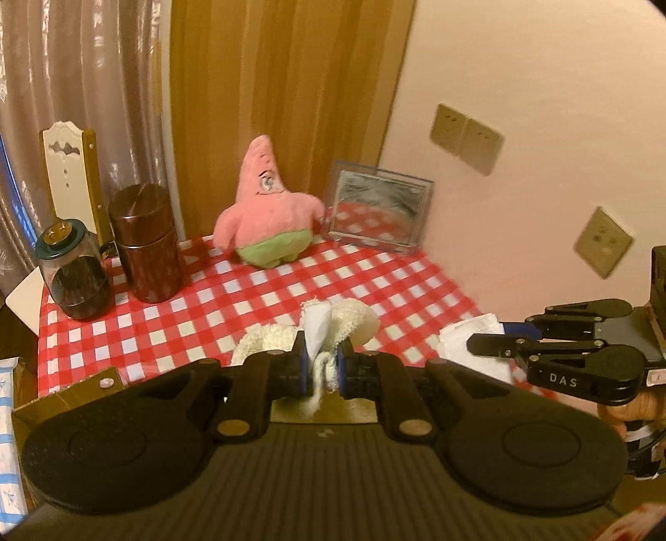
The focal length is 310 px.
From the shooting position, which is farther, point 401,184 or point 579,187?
point 401,184

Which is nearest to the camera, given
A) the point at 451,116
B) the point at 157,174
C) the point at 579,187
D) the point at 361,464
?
the point at 361,464

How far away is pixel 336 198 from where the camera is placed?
65.0 cm

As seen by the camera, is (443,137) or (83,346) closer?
(83,346)

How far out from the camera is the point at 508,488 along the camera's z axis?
0.037m

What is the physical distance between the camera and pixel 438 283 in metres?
0.647

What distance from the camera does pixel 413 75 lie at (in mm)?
592

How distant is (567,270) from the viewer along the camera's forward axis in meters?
0.413

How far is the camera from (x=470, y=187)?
565 millimetres

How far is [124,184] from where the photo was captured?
1.193 meters

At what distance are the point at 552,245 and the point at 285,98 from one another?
0.565 m

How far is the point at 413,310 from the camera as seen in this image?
583 millimetres

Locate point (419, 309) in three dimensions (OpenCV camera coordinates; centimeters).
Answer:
(18.7, 9.0, 58.5)

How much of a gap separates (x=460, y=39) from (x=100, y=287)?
2.709 feet

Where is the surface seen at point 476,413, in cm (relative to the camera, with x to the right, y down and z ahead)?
(3.6, 3.5, 6.0)

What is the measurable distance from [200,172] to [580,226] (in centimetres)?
69.7

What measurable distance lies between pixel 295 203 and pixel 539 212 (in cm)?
45.2
